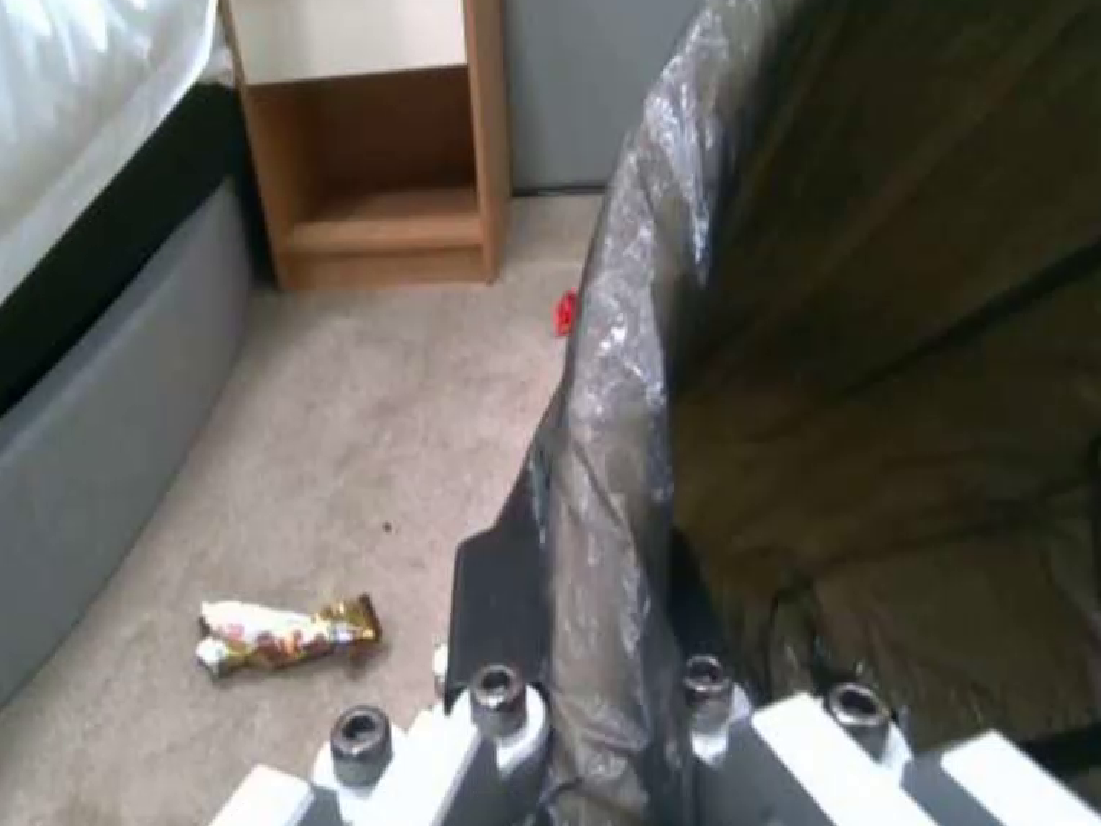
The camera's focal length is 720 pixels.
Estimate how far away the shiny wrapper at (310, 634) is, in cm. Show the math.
Physical size: about 18.0 cm
Edges: (204, 639), (381, 632)
Apparent size = sqrt((381 - 204)^2 + (639 - 632)^2) = 177 px
Depth = focal length * physical size / apparent size = 720 * 18.0 / 177 = 73.2 cm
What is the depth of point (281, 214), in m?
1.302
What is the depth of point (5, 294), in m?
0.703
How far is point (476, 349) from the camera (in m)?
1.143
